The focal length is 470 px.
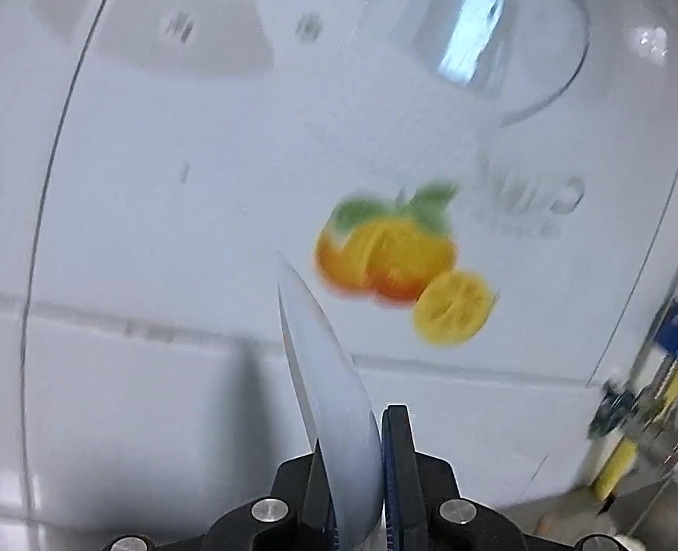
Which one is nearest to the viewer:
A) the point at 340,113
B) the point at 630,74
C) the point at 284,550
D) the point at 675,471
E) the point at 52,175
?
the point at 284,550

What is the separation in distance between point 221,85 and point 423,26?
6.8 centimetres

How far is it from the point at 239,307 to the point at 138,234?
1.60 inches

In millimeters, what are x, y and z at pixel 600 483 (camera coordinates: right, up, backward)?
(225, -179, -328)

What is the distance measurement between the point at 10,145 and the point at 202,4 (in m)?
0.066

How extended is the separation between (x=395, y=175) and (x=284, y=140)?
0.040m

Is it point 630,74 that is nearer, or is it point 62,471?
point 62,471

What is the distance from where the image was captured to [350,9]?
126 mm

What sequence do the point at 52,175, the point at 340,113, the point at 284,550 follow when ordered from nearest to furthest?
the point at 284,550 < the point at 52,175 < the point at 340,113

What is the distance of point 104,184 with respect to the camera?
11.9 cm

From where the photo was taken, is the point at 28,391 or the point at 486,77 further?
the point at 486,77

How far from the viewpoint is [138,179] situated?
12.2cm

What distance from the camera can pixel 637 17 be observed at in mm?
166

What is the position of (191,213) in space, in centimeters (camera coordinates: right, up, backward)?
(-4.3, 1.8, -13.2)

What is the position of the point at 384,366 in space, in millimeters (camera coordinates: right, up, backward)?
(18, -36, -180)

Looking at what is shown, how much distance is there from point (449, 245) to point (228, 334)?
8.6cm

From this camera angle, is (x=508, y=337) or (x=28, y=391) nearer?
(x=28, y=391)

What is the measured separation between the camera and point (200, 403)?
155 mm

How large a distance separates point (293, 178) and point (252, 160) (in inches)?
0.56

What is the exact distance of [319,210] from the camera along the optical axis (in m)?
0.147

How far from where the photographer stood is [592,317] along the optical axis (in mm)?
226

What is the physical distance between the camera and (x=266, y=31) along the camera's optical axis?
0.393ft

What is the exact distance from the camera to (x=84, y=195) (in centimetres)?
11.7
